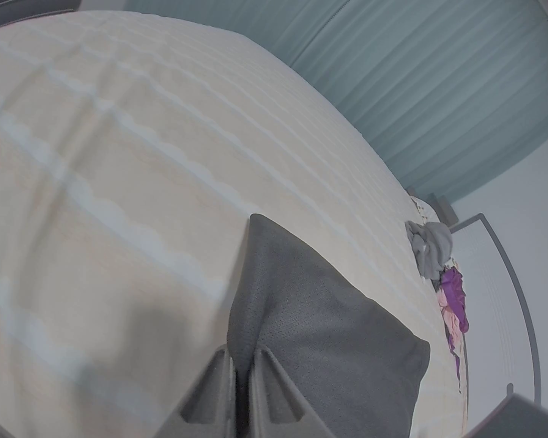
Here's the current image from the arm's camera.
Please determine how far apart the surface at (312, 137) and the surface at (230, 206) are. 0.307 m
Pick the nearer of the surface at (312, 137) and the surface at (170, 325). The surface at (170, 325)
The surface at (263, 127) — depth? 0.271 m
Estimate depth: the surface at (374, 277). 0.263 m
depth of the surface at (328, 164) 0.359 m
If I'm looking through this camera, how far away is the surface at (262, 134)? 0.257 m
camera to the surface at (230, 206) distance pls 0.155 m
